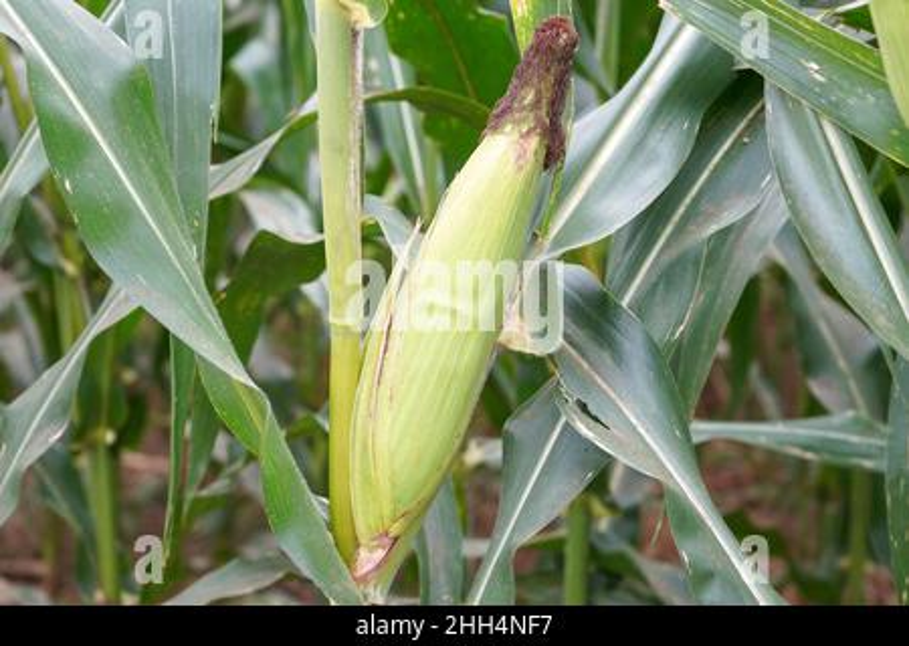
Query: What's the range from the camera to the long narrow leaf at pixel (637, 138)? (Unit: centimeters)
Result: It's roughly 107.2 cm from the lens.
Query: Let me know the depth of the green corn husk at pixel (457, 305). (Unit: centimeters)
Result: Somewhere near 93.3 cm.
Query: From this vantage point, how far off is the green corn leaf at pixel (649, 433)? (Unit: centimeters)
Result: Its depth is about 100.8 cm.
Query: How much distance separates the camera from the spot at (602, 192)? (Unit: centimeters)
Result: I'd say 105.7 cm.
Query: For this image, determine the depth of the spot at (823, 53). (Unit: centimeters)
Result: Looks like 100.9 cm.
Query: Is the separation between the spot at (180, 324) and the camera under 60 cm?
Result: no
